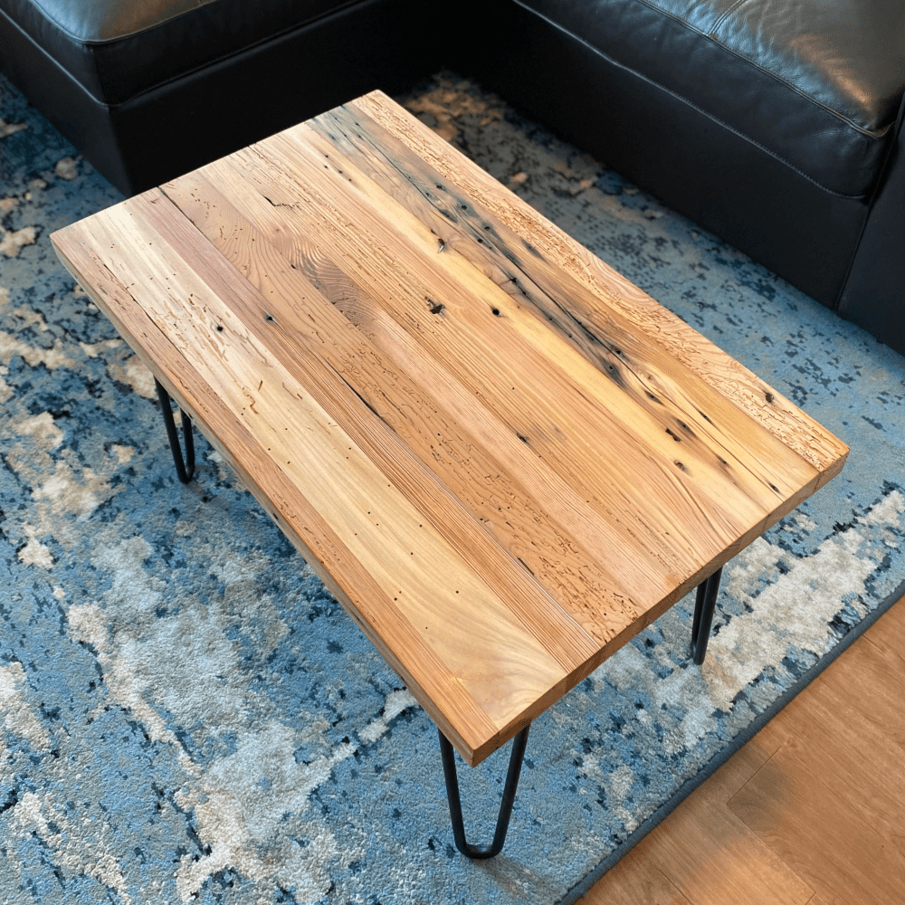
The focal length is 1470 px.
More than 0.043 meters wide: is that true of the leg foot at 503,806? Yes.
